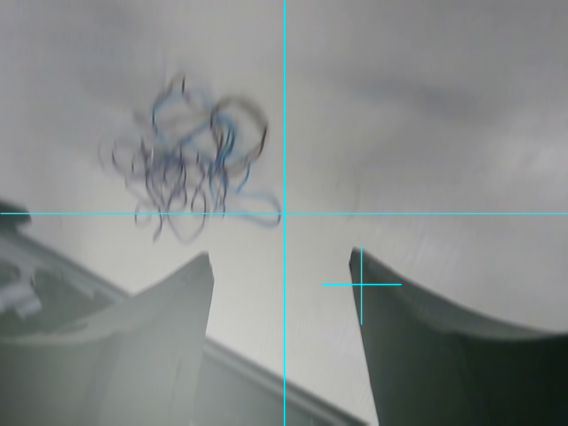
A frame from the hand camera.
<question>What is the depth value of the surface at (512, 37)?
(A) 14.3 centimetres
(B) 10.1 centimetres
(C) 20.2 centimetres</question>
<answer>C</answer>
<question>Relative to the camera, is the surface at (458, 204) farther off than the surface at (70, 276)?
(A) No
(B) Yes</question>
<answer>A</answer>
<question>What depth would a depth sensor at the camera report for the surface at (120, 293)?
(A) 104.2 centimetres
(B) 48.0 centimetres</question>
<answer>B</answer>
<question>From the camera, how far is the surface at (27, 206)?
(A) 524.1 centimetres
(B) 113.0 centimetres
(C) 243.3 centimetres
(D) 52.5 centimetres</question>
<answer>D</answer>
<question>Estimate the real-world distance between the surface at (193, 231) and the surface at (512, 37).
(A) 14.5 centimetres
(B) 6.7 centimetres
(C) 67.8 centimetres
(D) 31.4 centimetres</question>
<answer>D</answer>
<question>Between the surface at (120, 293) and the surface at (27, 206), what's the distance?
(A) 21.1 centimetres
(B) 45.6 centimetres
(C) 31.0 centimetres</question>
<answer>A</answer>
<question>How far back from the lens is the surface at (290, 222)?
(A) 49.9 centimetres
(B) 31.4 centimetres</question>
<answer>B</answer>
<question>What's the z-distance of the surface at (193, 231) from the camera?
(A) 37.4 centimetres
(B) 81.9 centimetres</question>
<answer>A</answer>
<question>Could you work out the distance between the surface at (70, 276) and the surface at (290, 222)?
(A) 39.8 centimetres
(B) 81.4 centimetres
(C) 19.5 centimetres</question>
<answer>A</answer>
